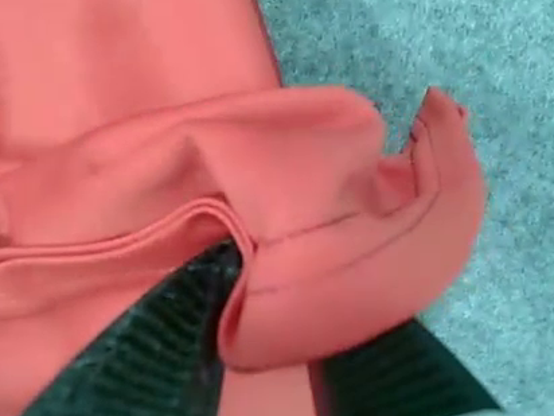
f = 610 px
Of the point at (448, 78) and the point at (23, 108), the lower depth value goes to the point at (23, 108).
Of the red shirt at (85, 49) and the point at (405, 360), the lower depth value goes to the point at (405, 360).
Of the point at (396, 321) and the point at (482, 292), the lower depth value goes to the point at (396, 321).
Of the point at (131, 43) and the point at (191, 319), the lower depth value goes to the point at (191, 319).
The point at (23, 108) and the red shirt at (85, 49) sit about 25 millimeters from each other.
